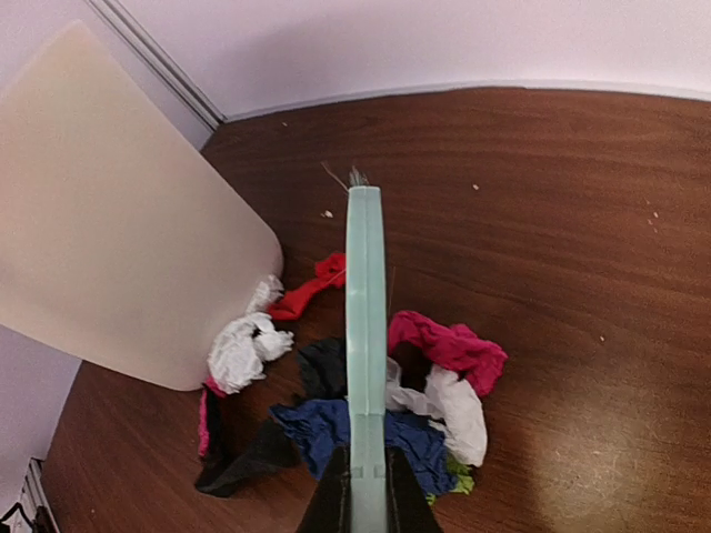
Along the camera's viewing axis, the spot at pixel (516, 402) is 20.0cm out.
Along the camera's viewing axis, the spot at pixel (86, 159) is 17.2cm out.
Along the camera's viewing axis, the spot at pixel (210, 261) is 26.6cm out.
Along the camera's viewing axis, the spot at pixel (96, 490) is 31.7cm out.
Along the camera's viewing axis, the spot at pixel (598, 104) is 27.5cm out.
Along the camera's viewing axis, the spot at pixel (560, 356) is 20.1cm out.
